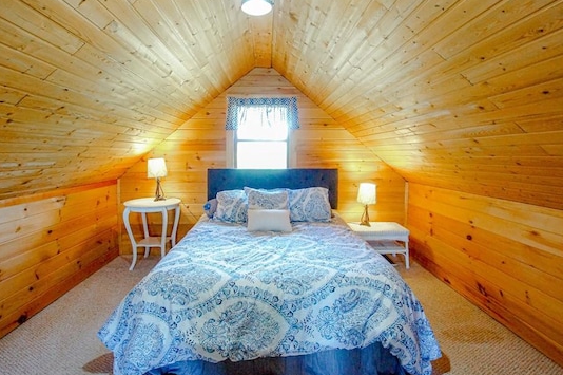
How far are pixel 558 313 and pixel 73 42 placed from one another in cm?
304

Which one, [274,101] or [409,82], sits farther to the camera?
[274,101]

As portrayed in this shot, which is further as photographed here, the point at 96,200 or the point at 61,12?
the point at 96,200

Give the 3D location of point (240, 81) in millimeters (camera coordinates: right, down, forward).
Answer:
(-506, -1304, 3759)

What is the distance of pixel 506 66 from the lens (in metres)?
1.28

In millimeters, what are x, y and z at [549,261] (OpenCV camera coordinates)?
(1718, 470, 2091)

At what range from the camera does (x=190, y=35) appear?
1.90 metres

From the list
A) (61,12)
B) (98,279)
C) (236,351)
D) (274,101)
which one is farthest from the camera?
(274,101)

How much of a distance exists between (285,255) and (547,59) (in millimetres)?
1658

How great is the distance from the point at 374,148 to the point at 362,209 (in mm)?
799

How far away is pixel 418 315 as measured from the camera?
1852 mm

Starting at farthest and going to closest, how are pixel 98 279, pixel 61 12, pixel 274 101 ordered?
pixel 274 101
pixel 98 279
pixel 61 12

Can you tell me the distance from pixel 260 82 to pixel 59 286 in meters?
2.99

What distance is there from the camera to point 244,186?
3.76m

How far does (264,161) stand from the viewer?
3943 millimetres

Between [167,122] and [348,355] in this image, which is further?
[167,122]

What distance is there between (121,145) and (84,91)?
128 cm

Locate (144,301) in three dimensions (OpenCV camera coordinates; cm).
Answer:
(-76, 63, 171)

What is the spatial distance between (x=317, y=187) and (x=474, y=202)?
1528mm

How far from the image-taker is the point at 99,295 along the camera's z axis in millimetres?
2802

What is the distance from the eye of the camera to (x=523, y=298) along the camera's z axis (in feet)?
7.45

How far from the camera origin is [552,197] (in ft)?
6.42

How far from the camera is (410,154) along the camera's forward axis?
3.01 meters
